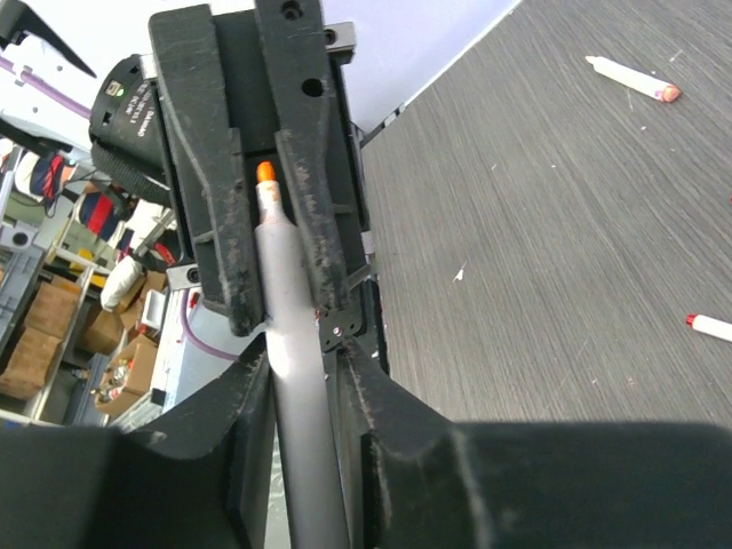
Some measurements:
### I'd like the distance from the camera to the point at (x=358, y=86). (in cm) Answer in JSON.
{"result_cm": 76}

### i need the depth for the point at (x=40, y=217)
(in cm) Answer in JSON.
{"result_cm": 81}

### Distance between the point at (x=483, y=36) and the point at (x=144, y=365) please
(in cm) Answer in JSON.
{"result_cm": 283}

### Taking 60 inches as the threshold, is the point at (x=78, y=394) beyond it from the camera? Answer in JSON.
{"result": true}

